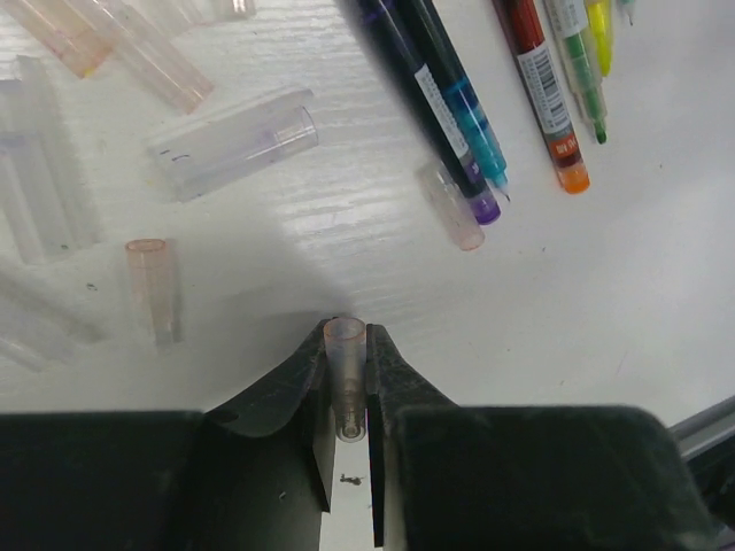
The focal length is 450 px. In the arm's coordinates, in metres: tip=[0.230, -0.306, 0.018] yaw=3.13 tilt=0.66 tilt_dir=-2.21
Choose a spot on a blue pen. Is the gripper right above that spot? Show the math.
Blue pen: pixel (467, 108)
Where the gripper would land: (346, 323)
Gap right in the picture ≈ 0.037 m
Gap up in the picture ≈ 0.068 m
Picture right, in the arm's axes = (cos(yaw), sin(yaw)) = (cos(3.13), sin(3.13)) = (-1.000, 0.012)
Picture up, in the arm's axes = (-sin(yaw), cos(yaw)) = (-0.012, -1.000)
Move = gap right * picture right + gap up * picture up = 0.037 * (-1.000, 0.012) + 0.068 * (-0.012, -1.000) = (-0.038, -0.068) m
Goal = tip + move = (0.230, -0.306) + (-0.038, -0.068) = (0.192, -0.374) m
Length of the move = sqrt((-0.038)^2 + (-0.068)^2) = 0.078 m
Lined up (within 0.02 m)? 0.078 >= 0.02, so no
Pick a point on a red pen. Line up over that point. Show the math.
Red pen: pixel (519, 16)
Where the gripper would land: (346, 323)
Gap right in the picture ≈ 0.053 m
Gap up in the picture ≈ 0.095 m
Picture right, in the arm's axes = (cos(yaw), sin(yaw)) = (cos(3.13), sin(3.13)) = (-1.000, 0.012)
Picture up, in the arm's axes = (-sin(yaw), cos(yaw)) = (-0.012, -1.000)
Move = gap right * picture right + gap up * picture up = 0.053 * (-1.000, 0.012) + 0.095 * (-0.012, -1.000) = (-0.054, -0.094) m
Goal = tip + move = (0.230, -0.306) + (-0.054, -0.094) = (0.176, -0.400) m
Length of the move = sqrt((-0.054)^2 + (-0.094)^2) = 0.108 m
Lined up already (within 0.02 m)? 0.108 >= 0.02, so no
